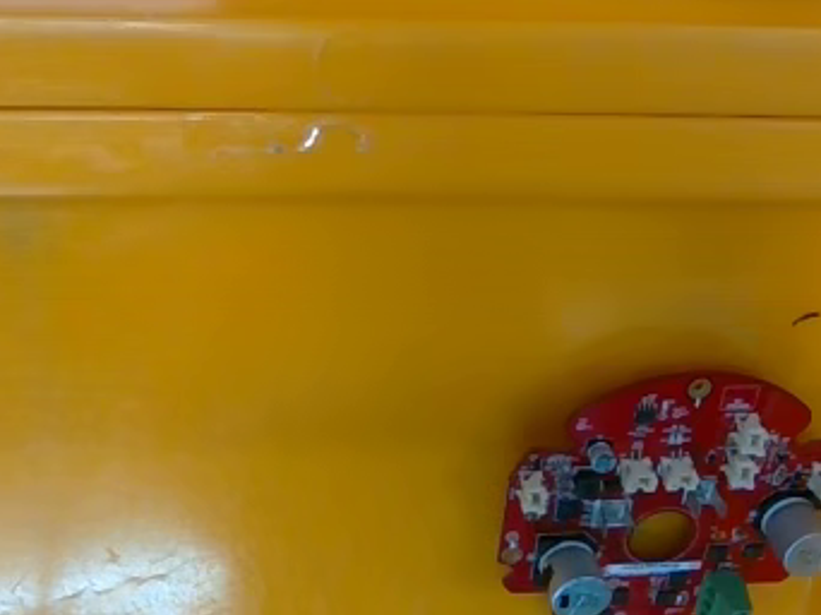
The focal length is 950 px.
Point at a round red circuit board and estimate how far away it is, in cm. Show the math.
Location: (711, 452)
Opposite edges: (507, 566), (802, 442)
Apparent span = sqrt((802 - 507)^2 + (566 - 442)^2) = 320 px
True span ≈ 8.7 cm
Distance from the camera = focal length * true span / apparent span = 950 * 8.7 / 320 = 25.8 cm
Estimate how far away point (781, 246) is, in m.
0.243
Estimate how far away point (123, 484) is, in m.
0.254
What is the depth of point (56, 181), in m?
0.162
